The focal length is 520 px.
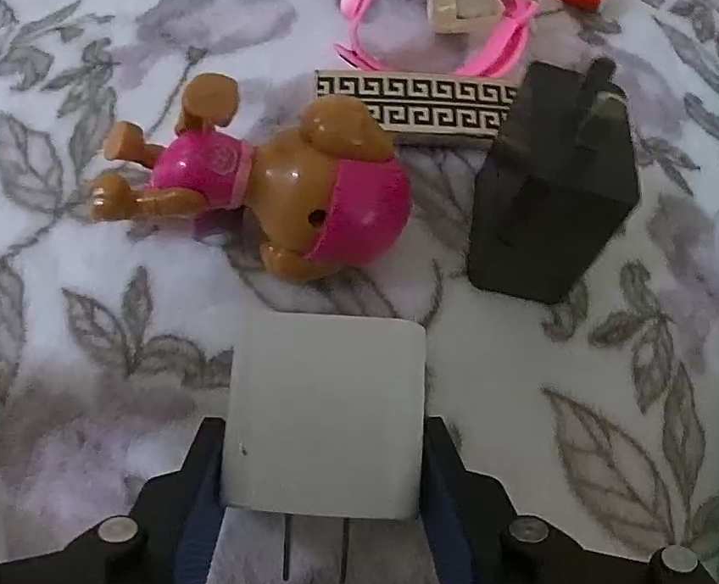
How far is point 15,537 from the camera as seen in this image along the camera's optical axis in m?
0.107

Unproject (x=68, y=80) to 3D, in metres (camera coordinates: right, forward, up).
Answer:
(-0.111, 0.167, 0.082)

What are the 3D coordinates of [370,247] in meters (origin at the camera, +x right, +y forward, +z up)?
(0.003, 0.123, 0.011)

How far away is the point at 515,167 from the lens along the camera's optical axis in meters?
0.111

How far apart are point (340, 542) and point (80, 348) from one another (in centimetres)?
8.6

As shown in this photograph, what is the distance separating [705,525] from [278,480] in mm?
125

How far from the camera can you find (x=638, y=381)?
0.440ft

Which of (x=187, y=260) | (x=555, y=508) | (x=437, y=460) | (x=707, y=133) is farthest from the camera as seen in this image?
(x=707, y=133)

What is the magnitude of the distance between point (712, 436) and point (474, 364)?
82 millimetres

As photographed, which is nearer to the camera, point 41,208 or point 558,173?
point 558,173

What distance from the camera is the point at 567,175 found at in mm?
99

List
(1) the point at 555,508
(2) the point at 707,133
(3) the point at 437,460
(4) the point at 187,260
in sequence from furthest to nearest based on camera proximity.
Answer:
(2) the point at 707,133
(4) the point at 187,260
(1) the point at 555,508
(3) the point at 437,460

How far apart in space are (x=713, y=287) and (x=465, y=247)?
0.297 feet

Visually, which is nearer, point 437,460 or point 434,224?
point 437,460

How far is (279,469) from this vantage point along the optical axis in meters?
0.097

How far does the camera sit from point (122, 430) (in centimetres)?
12.2

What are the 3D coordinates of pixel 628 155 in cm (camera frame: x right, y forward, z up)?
(6.0, 10.2, 3.0)

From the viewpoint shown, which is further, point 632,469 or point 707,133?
point 707,133

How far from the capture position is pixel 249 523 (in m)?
0.115

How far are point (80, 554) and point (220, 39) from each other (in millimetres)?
177

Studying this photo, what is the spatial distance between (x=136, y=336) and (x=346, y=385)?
64 mm

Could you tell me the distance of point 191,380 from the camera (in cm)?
12.8

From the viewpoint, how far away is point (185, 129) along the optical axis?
0.112 m
